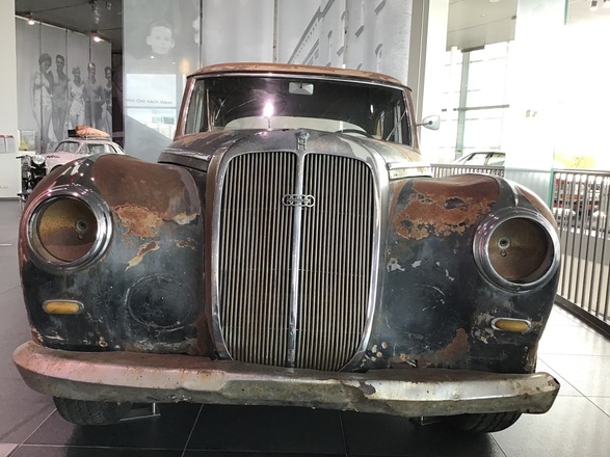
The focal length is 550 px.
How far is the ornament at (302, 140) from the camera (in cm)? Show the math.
Edges: (303, 130), (303, 150)
Physical span ≈ 6.0 cm
Apparent span = 150 − 130 = 20 px
Distance from the camera = focal length × physical span ÷ apparent span = 550 × 6.0 ÷ 20 = 165.0 cm
